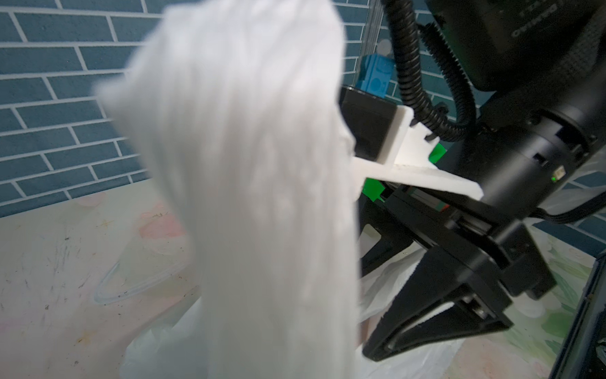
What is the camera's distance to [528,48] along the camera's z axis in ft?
0.381

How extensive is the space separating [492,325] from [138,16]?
62.0 cm

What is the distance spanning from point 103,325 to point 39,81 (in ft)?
1.295

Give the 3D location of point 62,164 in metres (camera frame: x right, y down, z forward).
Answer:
(-0.485, -0.049, 0.434)

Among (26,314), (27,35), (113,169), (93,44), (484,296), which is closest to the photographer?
(484,296)

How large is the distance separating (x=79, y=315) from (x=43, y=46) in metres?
0.401

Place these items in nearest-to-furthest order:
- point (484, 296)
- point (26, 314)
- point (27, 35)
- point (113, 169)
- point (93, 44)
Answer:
1. point (484, 296)
2. point (26, 314)
3. point (27, 35)
4. point (93, 44)
5. point (113, 169)

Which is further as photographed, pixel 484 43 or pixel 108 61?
pixel 108 61

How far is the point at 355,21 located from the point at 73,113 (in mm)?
781

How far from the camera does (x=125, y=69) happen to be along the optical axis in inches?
17.63

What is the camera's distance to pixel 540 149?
127 mm

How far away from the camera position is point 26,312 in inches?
10.77

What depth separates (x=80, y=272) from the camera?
329mm

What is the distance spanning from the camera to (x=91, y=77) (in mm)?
417

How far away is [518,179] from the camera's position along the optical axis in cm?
12.7

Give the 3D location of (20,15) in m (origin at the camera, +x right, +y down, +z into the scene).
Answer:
(-0.420, -0.242, 0.337)

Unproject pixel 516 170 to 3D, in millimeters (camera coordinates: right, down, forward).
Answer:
(108, -8, 127)

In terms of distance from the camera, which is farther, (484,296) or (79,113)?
(79,113)

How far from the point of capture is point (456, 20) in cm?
12.4

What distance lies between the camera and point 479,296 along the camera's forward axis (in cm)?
10.7

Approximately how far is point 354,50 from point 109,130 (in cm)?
76.9

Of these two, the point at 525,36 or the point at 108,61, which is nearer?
the point at 525,36

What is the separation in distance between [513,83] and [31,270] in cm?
58.7
